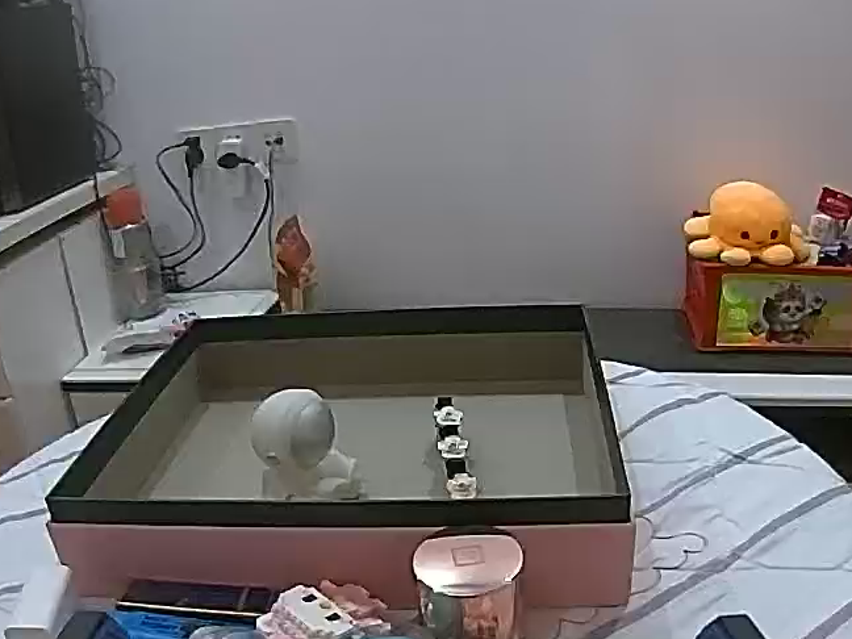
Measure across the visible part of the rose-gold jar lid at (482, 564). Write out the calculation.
Actual span ≈ 4.4 cm
Edges: (413, 564), (522, 564)
Span in the image = 522 − 413 = 109 px
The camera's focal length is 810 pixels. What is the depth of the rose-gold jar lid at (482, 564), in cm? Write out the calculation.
Distance from the camera = focal length × actual span ÷ span in the image = 810 × 4.4 ÷ 109 = 32.7 cm
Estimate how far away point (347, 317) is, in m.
0.56
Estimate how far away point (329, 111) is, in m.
1.45
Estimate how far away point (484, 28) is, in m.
1.34
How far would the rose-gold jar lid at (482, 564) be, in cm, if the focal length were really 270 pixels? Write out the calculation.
Distance from the camera = focal length × actual span ÷ span in the image = 270 × 4.4 ÷ 109 = 10.9 cm
